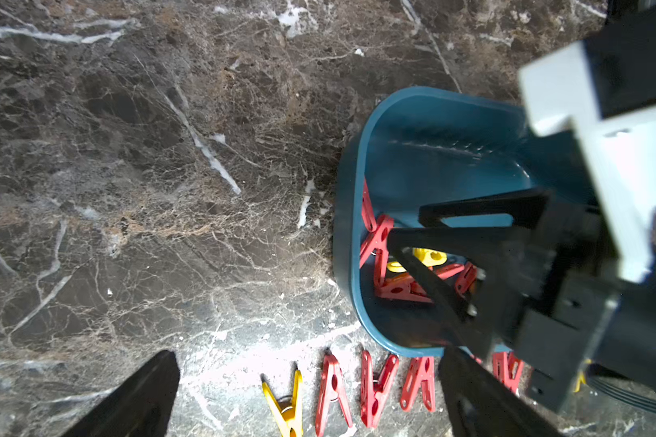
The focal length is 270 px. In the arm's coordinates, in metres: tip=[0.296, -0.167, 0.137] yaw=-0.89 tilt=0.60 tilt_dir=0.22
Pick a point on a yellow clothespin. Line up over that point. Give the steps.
Yellow clothespin: pixel (289, 419)
Going straight down, the gripper lands at: (260, 285)
Offset right in the picture: about 0.021 m
Offset up in the picture: about -0.094 m
Picture right, in the arm's axes = (cos(yaw), sin(yaw)) = (cos(-0.89), sin(-0.89)) = (0.629, -0.777)
Picture up, in the arm's axes = (-sin(yaw), cos(yaw)) = (0.777, 0.629)
Move = offset right * picture right + offset up * picture up = 0.021 * (0.629, -0.777) + (-0.094) * (0.777, 0.629) = (-0.060, -0.075) m
New position = tip + move = (0.296, -0.167) + (-0.060, -0.075) = (0.236, -0.242) m
Distance to move = sqrt((-0.060)^2 + (-0.075)^2) = 0.096 m
Already lined up (within 0.02 m)? 0.096 >= 0.02, so no
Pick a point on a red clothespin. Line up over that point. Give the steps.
Red clothespin: pixel (372, 393)
Going straight down, the gripper lands at: (260, 285)
Offset right in the picture: about 0.092 m
Offset up in the picture: about -0.087 m
Picture right, in the arm's axes = (cos(yaw), sin(yaw)) = (cos(-0.89), sin(-0.89)) = (0.629, -0.777)
Picture up, in the arm's axes = (-sin(yaw), cos(yaw)) = (0.777, 0.629)
Move = offset right * picture right + offset up * picture up = 0.092 * (0.629, -0.777) + (-0.087) * (0.777, 0.629) = (-0.010, -0.126) m
New position = tip + move = (0.296, -0.167) + (-0.010, -0.126) = (0.286, -0.293) m
Distance to move = sqrt((-0.010)^2 + (-0.126)^2) = 0.126 m
Already lined up (within 0.02 m)? 0.126 >= 0.02, so no
